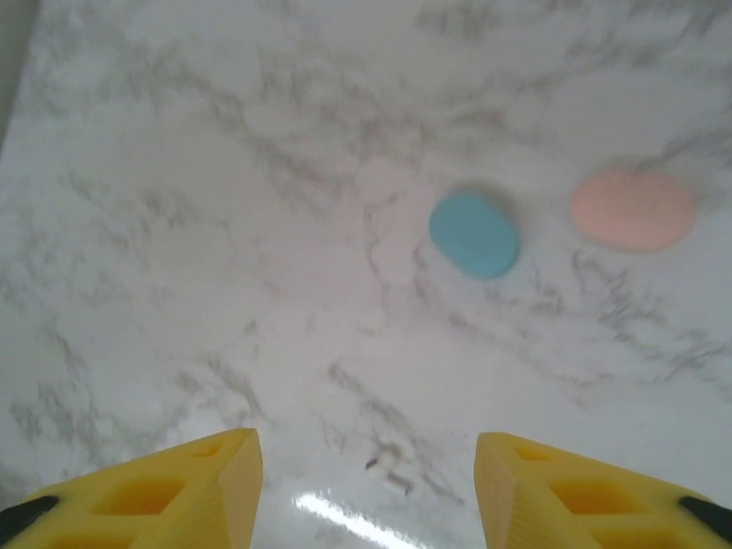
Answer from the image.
Considering the location of the tiny white earbud @ column 389, row 467, what displacement along the camera's left/right, up/down and forward/back would the teal pebble-shaped case @ column 474, row 235 need to reach it?
1: 50 mm left, then 154 mm up, then 27 mm forward
2: 50 mm right, then 154 mm up, then 27 mm forward
3: 50 mm right, then 154 mm down, then 27 mm forward
4: 50 mm left, then 154 mm down, then 27 mm forward
-> 4: 50 mm left, then 154 mm down, then 27 mm forward
Quick check: is the teal pebble-shaped case @ column 474, row 235 more than 70 mm wide?
1: Yes
2: No
-> 2: No
